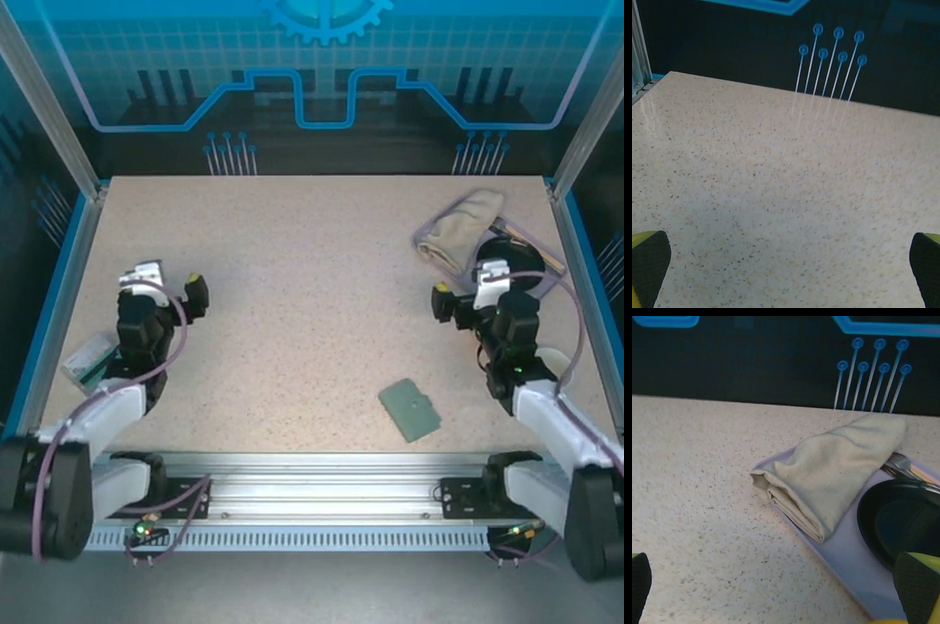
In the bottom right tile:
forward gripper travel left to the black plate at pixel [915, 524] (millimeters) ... 162
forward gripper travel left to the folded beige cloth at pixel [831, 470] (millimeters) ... 236
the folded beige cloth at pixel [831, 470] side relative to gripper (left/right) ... right
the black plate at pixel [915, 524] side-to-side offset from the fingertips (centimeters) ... 17 to the right
